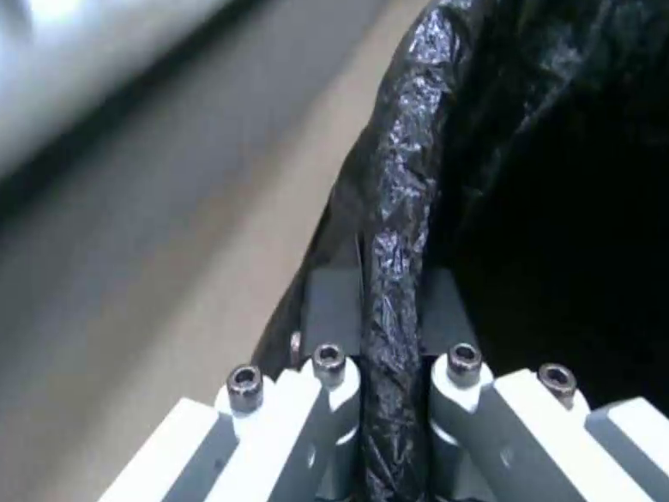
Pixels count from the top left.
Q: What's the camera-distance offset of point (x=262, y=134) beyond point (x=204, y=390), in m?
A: 0.264
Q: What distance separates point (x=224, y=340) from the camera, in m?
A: 0.570
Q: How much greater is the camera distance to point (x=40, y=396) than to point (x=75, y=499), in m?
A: 0.076
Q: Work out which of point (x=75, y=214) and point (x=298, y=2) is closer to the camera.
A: point (x=75, y=214)
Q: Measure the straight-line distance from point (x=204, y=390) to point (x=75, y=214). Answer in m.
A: 0.221
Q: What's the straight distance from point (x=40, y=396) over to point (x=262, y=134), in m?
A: 0.462
